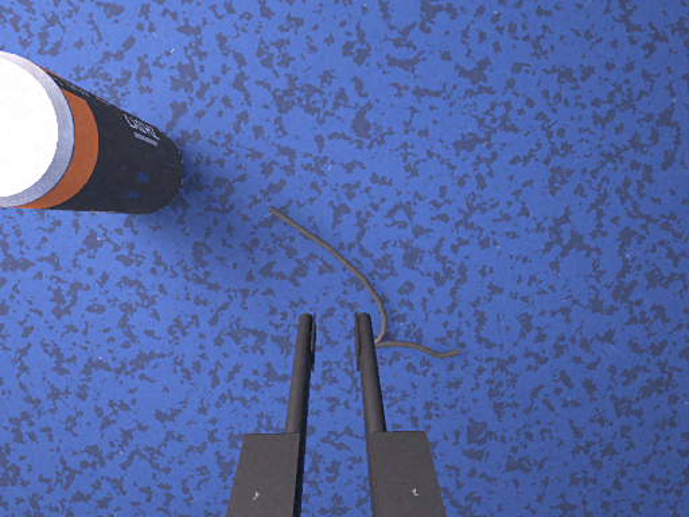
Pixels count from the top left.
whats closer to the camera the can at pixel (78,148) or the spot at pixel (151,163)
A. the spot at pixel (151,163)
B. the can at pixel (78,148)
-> B
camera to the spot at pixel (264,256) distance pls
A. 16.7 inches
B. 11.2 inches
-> B
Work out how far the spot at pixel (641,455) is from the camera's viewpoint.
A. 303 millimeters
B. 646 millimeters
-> A
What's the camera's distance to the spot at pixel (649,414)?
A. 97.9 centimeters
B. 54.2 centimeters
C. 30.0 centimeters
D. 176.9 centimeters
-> C
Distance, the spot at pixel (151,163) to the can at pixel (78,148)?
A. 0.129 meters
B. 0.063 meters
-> B
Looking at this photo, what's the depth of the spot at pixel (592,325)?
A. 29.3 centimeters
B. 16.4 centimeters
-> A
